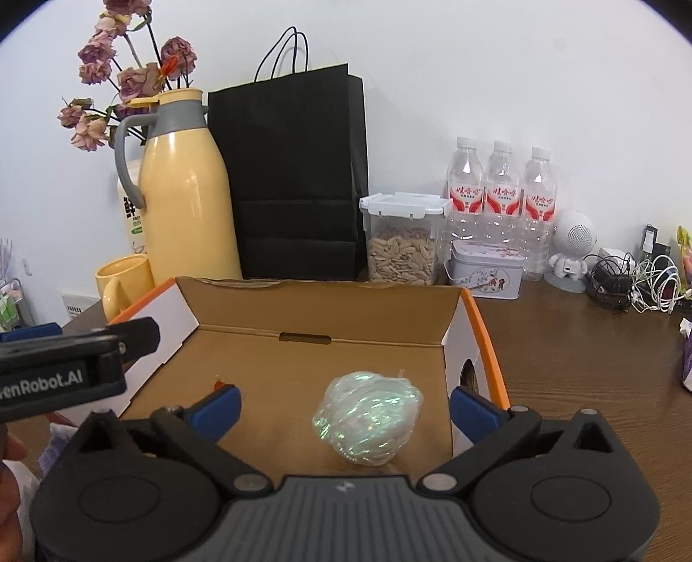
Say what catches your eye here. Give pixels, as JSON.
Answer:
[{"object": "iridescent wad", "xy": [368, 417]}]

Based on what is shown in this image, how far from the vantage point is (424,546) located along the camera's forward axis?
0.039 m

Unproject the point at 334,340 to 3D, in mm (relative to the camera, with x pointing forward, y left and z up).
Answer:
(345, 12, -30)

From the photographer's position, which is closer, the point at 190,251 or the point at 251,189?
the point at 190,251

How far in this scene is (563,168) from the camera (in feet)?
1.380

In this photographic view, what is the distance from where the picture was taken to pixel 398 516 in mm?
47

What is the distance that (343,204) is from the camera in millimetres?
439

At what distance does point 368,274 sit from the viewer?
0.484 meters

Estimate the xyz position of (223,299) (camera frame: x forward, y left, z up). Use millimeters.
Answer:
(347, 138, 15)

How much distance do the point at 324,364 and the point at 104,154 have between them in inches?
32.98

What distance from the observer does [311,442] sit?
229 millimetres

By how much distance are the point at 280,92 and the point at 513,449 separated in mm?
496

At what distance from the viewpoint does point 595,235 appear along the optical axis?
0.408m

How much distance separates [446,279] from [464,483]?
43.0cm

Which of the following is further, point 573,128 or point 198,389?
point 573,128

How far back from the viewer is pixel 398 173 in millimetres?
506

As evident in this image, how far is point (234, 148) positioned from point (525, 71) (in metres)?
0.504
